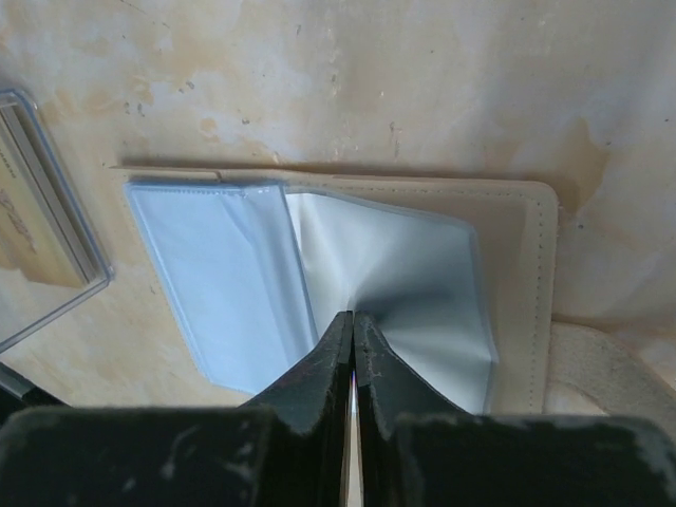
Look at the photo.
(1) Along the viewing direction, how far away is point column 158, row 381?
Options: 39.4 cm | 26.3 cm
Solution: 26.3 cm
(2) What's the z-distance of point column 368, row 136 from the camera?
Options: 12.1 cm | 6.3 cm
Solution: 12.1 cm
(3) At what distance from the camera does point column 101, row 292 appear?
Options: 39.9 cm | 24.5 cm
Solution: 24.5 cm
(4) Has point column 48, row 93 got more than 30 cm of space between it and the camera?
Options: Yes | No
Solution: No
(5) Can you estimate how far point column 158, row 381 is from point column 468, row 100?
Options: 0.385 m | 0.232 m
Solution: 0.232 m
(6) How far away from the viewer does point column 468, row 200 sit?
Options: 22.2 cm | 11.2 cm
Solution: 11.2 cm
